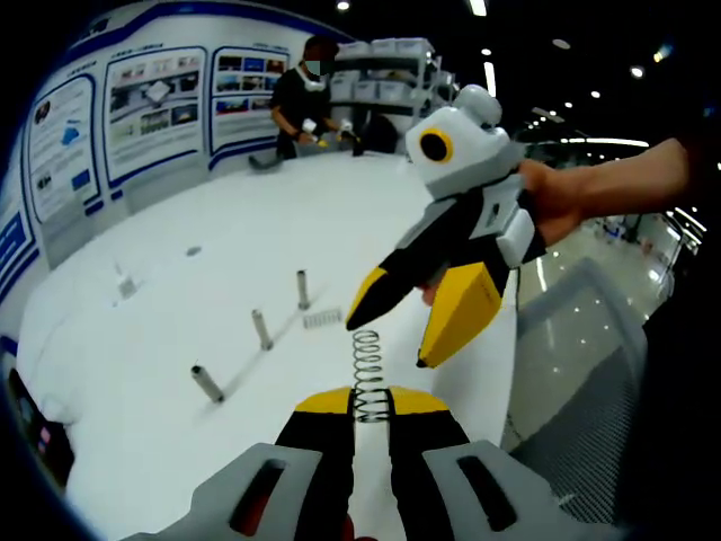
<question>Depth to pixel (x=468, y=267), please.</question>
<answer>around 10.8cm</answer>
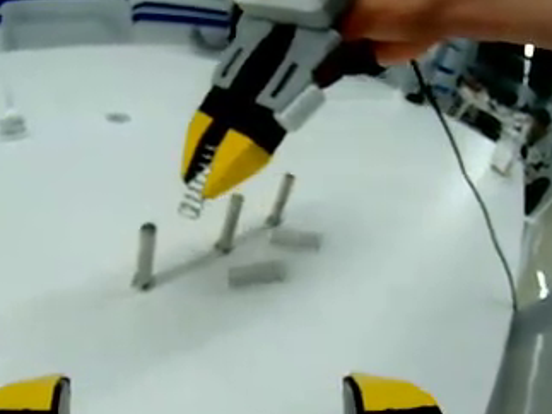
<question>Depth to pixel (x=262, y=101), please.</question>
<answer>around 20.9cm</answer>
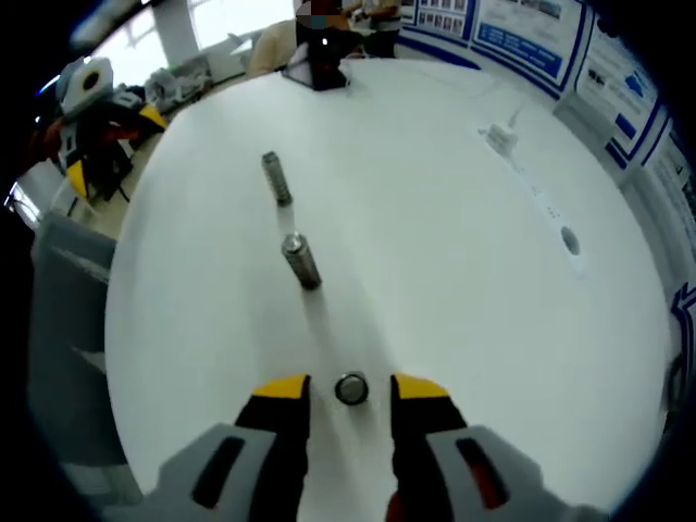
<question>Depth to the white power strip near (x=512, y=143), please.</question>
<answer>around 22.1cm</answer>
